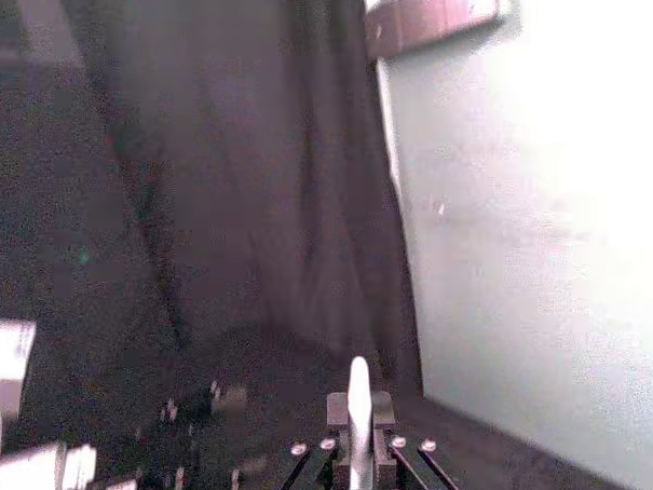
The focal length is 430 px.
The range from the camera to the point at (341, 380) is 0.618 m.
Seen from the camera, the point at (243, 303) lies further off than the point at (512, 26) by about 0.237 m.
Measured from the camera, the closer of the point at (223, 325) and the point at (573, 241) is the point at (573, 241).
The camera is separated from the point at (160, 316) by 0.782 m.
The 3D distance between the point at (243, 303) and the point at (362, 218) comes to 0.298 m.
